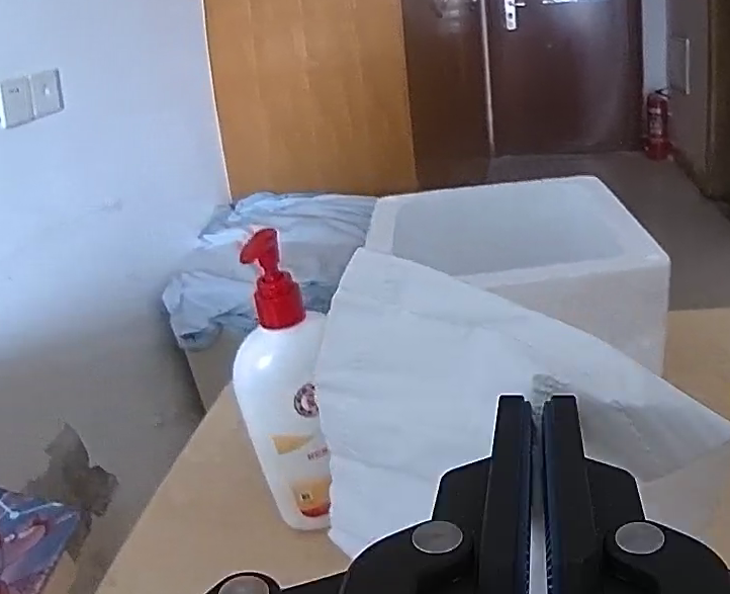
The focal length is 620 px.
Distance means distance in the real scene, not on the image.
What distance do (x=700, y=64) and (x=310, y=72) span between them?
87.52 inches

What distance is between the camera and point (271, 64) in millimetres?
1652

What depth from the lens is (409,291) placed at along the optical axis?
16.5cm

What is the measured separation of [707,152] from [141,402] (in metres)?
2.76

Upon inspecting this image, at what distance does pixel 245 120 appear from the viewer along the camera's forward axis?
5.732 feet

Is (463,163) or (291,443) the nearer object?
(291,443)

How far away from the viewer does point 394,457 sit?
15.5 cm

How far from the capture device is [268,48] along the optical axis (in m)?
1.63

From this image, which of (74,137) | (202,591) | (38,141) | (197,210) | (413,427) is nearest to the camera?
(413,427)

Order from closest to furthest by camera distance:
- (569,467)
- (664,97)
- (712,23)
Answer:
(569,467) < (712,23) < (664,97)

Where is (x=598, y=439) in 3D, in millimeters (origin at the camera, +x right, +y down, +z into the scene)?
(48, 31, 123)

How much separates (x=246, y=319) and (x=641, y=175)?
2.73 meters

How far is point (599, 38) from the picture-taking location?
11.469 feet

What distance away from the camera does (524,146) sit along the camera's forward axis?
392.6 centimetres

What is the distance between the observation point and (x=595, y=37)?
3.50 m

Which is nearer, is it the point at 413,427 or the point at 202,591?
the point at 413,427

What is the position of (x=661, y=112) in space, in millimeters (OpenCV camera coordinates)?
(1828, -1164, 3463)

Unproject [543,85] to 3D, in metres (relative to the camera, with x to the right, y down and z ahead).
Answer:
(1.110, -1.364, 3.721)

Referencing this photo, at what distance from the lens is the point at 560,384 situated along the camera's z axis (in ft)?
0.42

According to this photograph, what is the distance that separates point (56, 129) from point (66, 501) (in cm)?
71.7

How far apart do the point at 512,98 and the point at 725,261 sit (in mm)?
2070

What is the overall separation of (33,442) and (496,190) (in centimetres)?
102.1

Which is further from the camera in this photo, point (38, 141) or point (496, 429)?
point (38, 141)
